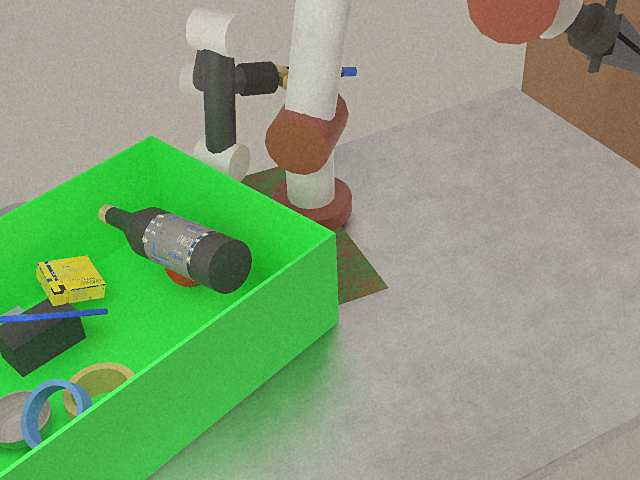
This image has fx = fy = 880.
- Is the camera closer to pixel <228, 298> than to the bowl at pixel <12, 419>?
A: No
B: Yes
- A
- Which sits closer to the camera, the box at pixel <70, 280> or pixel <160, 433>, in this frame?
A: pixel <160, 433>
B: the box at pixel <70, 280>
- A
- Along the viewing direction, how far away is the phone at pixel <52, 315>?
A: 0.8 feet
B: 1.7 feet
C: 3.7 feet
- C
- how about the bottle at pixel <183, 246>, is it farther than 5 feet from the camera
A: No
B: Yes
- A
